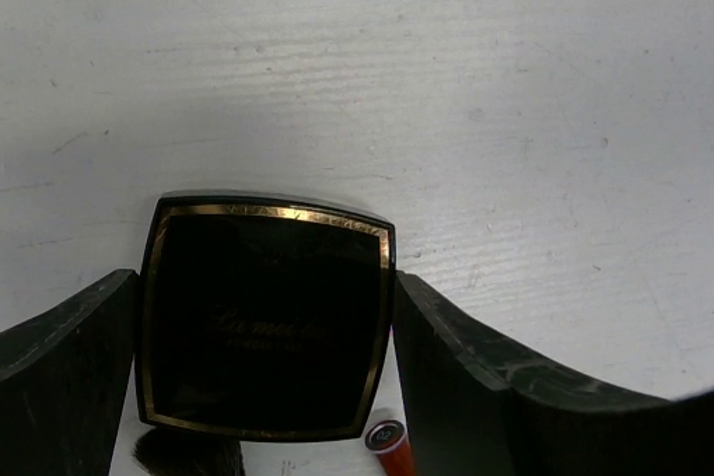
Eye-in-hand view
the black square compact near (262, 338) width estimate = 6.4 cm
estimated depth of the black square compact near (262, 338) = 14.3 cm
